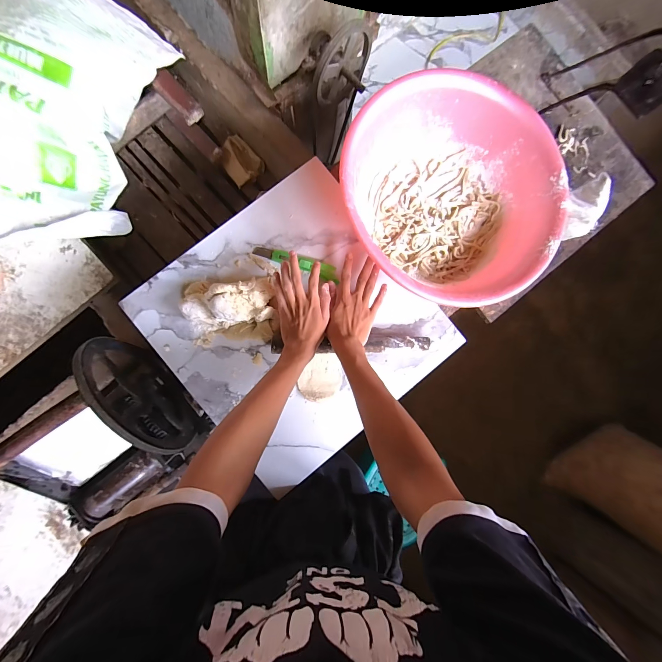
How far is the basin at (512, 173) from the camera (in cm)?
56.0
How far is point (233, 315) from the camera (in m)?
0.508
